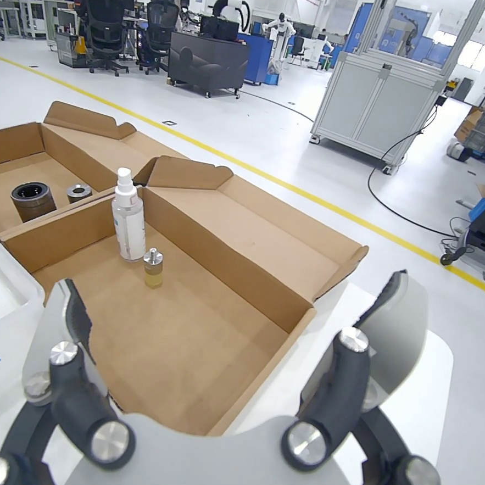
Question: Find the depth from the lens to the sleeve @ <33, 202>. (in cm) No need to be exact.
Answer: Close to 37 cm.

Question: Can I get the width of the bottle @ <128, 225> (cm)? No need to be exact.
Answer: Somewhere near 4 cm.

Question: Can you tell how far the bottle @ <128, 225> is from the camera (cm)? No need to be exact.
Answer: The bottle @ <128, 225> sits about 36 cm away.

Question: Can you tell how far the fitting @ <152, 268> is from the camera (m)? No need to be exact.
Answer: Close to 0.36 m.

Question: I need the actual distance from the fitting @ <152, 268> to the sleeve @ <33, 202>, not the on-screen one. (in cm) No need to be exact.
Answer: ~20 cm

